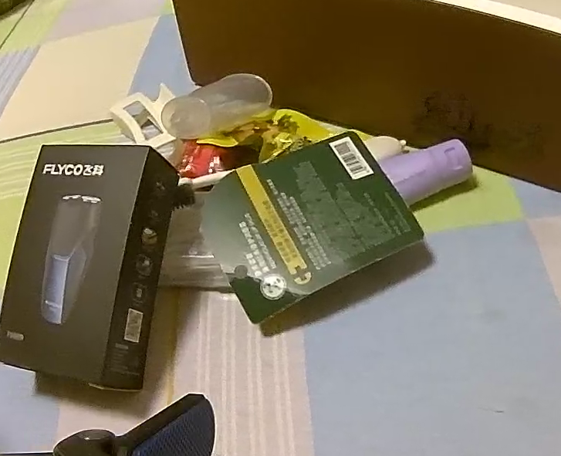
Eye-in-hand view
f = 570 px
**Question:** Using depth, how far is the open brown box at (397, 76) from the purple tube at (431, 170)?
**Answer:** Roughly 2.6 inches

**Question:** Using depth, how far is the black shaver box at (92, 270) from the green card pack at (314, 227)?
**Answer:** Roughly 4.8 inches

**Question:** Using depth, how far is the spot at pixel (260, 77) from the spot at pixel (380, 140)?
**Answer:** Roughly 4.1 inches

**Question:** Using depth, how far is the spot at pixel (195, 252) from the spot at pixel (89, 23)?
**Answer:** Roughly 16.2 inches

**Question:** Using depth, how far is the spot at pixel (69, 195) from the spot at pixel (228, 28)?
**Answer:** Roughly 7.0 inches

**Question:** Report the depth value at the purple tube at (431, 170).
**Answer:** Roughly 13.8 inches

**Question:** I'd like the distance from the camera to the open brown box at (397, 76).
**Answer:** Roughly 14.0 inches

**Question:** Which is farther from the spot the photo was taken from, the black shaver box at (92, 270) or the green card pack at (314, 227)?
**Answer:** The green card pack

